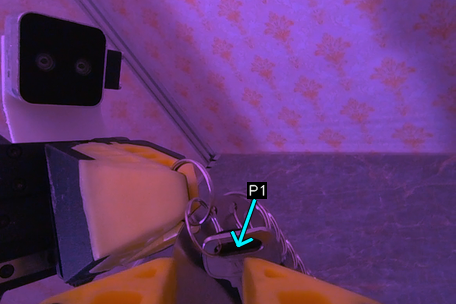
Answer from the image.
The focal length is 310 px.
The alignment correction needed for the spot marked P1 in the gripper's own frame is 9 millimetres to the right and 4 millimetres up.
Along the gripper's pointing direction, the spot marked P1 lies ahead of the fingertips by 7 millimetres.
